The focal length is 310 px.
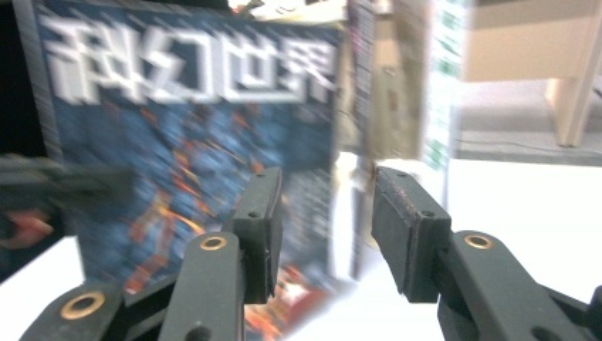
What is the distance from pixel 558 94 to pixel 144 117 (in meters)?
1.963

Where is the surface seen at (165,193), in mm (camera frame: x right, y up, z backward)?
(-94, -16, -213)

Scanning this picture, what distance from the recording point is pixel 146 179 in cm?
20.6

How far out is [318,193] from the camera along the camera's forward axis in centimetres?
26.0

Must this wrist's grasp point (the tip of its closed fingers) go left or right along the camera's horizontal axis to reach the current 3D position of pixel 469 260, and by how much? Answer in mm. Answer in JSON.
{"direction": "right", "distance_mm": 25}

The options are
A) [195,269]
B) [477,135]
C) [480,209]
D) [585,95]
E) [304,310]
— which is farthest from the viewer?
[477,135]

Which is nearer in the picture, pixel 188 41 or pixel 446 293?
pixel 446 293

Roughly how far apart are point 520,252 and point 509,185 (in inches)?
4.08

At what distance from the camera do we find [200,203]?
8.79 inches

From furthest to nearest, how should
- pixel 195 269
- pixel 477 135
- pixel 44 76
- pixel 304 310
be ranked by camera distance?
pixel 477 135, pixel 304 310, pixel 44 76, pixel 195 269

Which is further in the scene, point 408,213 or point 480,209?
point 480,209

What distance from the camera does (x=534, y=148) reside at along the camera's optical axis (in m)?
1.449

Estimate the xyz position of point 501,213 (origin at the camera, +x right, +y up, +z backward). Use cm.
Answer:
(22.0, -4.7, -33.6)

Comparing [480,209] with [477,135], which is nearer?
[480,209]

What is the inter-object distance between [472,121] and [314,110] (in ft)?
5.981

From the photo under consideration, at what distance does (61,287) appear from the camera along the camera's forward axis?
1.269 feet

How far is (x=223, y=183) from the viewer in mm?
226

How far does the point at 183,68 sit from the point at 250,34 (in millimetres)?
50

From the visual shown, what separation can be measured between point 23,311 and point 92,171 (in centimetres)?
31.2

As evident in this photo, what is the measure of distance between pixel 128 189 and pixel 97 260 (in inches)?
2.26

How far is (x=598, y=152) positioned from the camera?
133.1 centimetres

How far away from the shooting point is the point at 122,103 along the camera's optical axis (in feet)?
0.624

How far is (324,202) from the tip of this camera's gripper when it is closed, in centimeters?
15.4

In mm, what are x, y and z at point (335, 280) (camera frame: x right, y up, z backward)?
(35, -111, -312)

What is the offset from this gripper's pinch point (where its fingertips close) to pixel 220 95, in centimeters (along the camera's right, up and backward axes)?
(-6.4, 5.8, -9.9)

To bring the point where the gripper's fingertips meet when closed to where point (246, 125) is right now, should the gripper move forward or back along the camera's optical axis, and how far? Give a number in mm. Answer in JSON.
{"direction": "forward", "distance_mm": 111}

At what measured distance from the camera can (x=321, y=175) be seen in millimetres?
256
